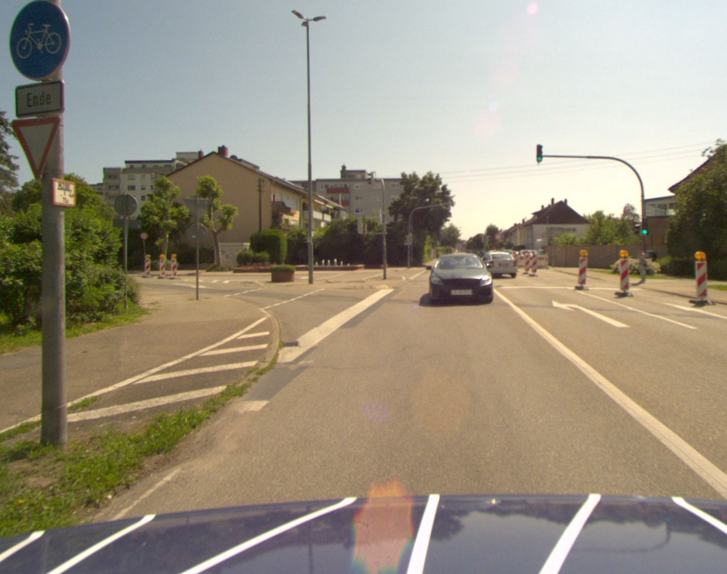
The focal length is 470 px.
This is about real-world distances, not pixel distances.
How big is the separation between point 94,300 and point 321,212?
5824 cm

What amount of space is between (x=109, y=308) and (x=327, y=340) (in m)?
7.66

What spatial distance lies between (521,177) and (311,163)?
85.4 feet

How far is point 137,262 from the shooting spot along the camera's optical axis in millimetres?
51204

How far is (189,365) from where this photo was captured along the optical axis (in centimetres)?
778

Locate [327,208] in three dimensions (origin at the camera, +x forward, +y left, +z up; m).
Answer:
(77.18, 5.06, 12.72)

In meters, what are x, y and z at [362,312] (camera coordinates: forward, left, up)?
(13.52, -0.08, -0.70)

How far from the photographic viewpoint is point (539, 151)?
21753mm

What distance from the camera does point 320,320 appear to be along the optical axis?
1234cm

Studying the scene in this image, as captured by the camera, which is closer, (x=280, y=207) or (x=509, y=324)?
(x=509, y=324)

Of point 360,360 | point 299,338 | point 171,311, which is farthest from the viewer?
point 171,311

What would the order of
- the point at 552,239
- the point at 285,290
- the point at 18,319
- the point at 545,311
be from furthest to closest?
the point at 552,239, the point at 285,290, the point at 545,311, the point at 18,319

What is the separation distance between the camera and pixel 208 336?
33.6 ft

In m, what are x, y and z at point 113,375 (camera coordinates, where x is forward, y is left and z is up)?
(7.32, 3.38, -1.21)

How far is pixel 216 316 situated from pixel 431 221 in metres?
39.7

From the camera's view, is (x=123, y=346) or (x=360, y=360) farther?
(x=123, y=346)

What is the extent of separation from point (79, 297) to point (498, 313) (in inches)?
366

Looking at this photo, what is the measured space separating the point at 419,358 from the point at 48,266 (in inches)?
297

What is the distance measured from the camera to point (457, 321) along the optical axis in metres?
11.1

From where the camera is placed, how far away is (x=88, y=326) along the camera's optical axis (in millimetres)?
11397

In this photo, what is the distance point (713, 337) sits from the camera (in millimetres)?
8300

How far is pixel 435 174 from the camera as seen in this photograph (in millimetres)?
51123

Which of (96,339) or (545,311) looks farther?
(545,311)
